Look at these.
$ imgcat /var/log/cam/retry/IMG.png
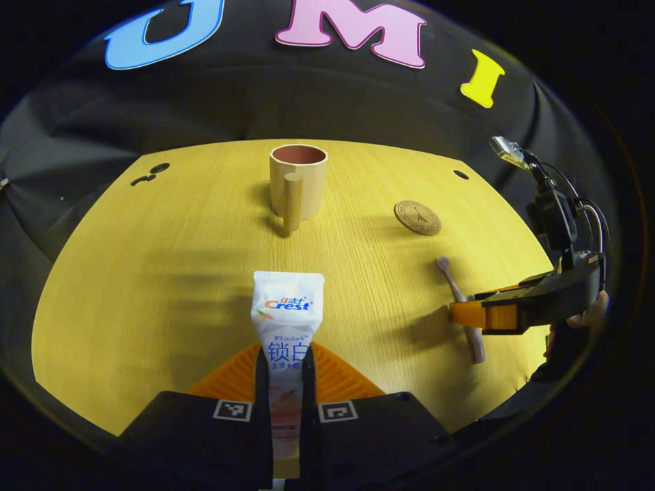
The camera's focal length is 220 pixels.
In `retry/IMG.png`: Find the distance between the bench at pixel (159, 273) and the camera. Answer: around 8.6 inches
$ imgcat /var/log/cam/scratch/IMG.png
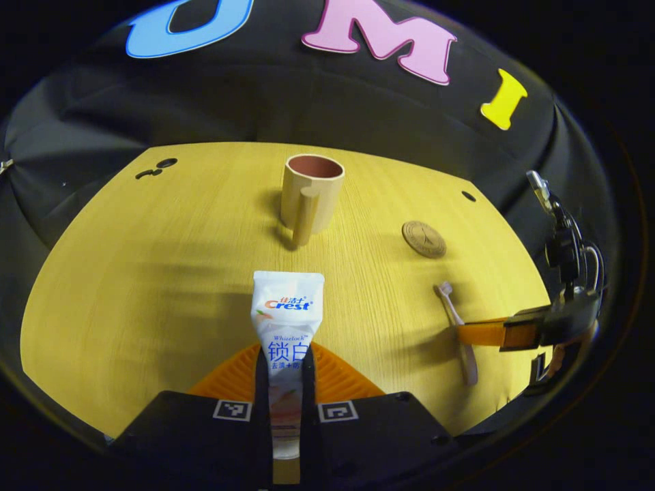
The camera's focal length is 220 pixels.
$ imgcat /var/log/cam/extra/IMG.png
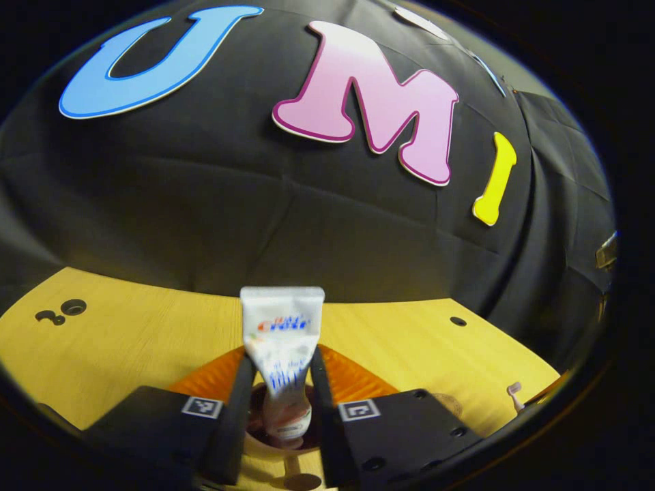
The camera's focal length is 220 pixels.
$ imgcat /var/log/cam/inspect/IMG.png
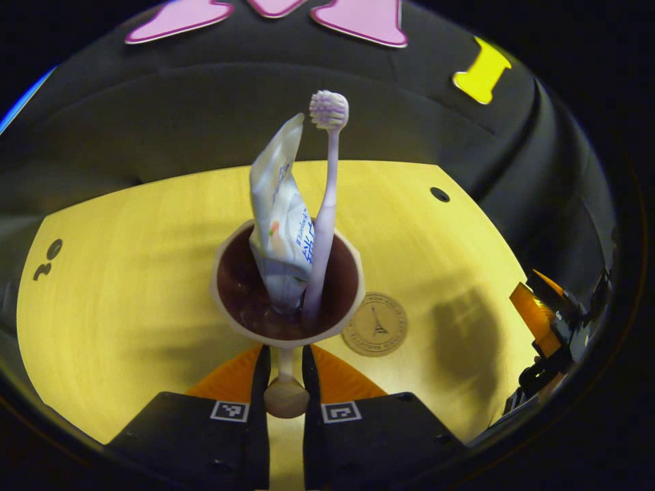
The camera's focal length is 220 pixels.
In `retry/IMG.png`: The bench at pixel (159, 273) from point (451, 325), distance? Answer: around 15.2 inches
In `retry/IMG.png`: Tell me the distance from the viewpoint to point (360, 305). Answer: around 9.4 inches
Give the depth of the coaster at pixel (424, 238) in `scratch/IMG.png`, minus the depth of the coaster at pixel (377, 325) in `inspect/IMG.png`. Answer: 5.1 inches
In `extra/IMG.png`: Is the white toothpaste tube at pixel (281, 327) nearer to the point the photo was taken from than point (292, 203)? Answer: yes
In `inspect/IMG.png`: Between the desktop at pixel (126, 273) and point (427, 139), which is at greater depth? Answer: point (427, 139)
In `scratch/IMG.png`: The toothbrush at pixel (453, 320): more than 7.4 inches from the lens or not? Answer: yes
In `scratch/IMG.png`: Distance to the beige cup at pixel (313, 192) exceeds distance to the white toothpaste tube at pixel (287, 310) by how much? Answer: around 3.7 inches
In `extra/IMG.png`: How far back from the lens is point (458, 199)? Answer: around 16.8 inches
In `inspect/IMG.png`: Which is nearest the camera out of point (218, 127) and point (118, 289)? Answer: point (118, 289)
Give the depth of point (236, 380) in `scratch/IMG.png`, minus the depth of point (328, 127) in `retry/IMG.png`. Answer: -16.3 inches
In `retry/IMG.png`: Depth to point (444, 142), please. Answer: around 22.3 inches
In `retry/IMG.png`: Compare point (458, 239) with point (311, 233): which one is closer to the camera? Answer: point (311, 233)
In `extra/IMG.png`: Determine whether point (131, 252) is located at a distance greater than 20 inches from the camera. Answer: no
